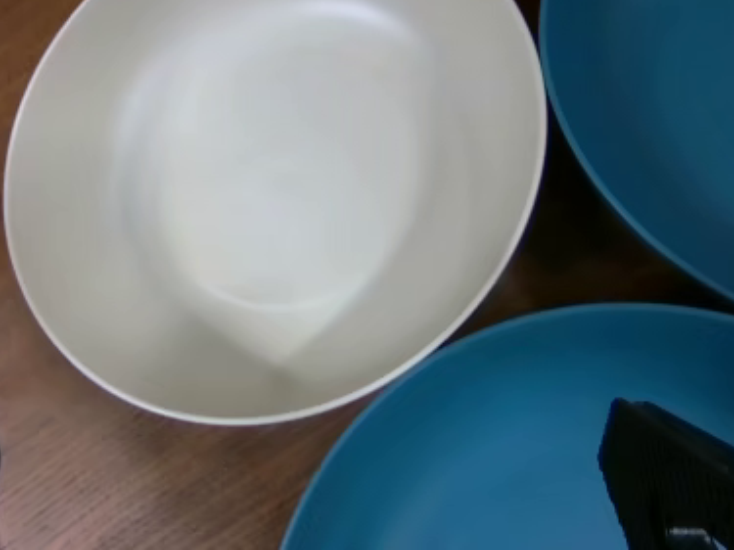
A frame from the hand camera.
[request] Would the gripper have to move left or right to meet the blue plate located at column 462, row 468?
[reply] With the gripper as reference, the blue plate located at column 462, row 468 sits to the right.
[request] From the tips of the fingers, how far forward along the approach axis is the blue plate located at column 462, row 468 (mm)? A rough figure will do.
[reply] Ignoring sideways offset, the blue plate located at column 462, row 468 is ahead of the fingertips along the gripper's axis by 79 mm.
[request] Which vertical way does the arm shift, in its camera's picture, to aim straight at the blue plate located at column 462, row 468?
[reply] From the wrist cam's viewpoint, getting the tool on the blue plate located at column 462, row 468 means going down.
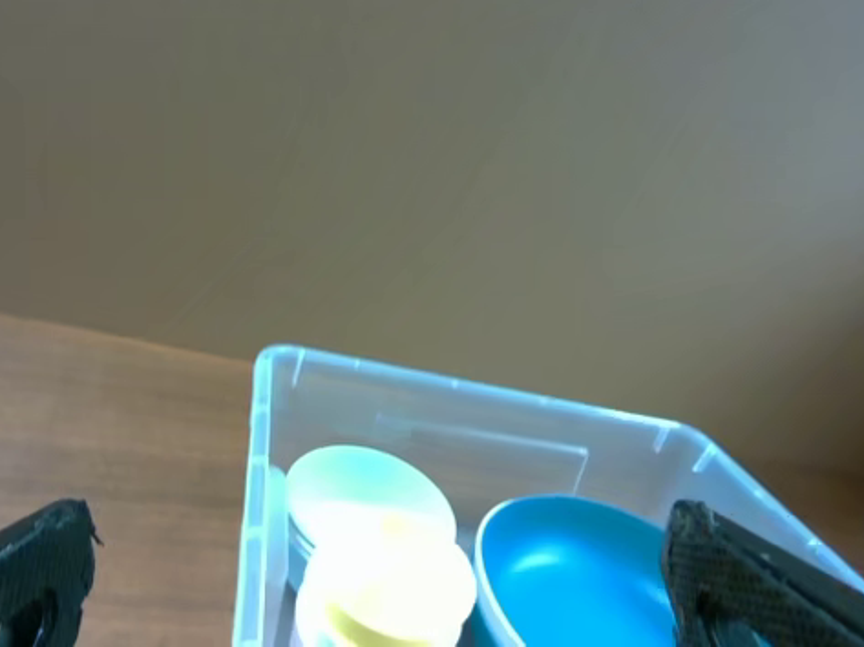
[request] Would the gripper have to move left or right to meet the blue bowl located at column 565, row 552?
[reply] With the gripper as reference, the blue bowl sits to the right.
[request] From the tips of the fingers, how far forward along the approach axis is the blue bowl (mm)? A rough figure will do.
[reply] Ignoring sideways offset, the blue bowl is ahead of the fingertips along the gripper's axis by 263 mm.
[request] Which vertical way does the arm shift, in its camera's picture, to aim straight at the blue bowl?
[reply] From the wrist cam's viewpoint, getting the tool on the blue bowl means going down.
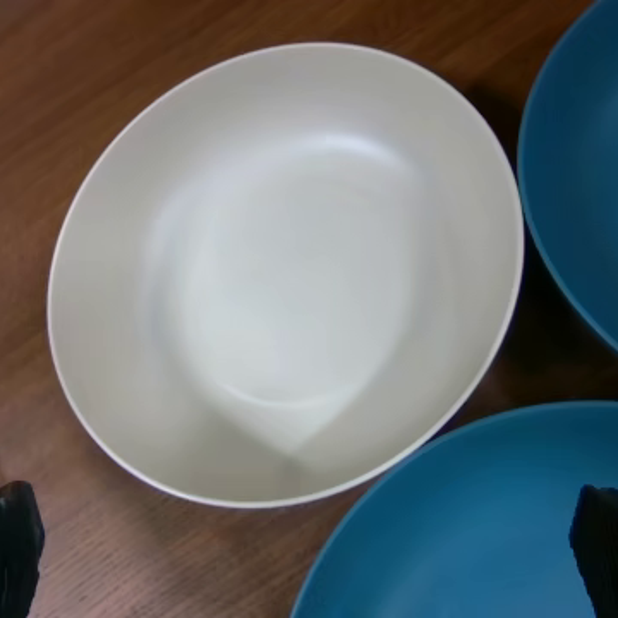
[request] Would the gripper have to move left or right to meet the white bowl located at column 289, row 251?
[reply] With the gripper as reference, the white bowl sits to the left.
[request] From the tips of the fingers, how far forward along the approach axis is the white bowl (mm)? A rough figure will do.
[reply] Ignoring sideways offset, the white bowl is ahead of the fingertips along the gripper's axis by 192 mm.
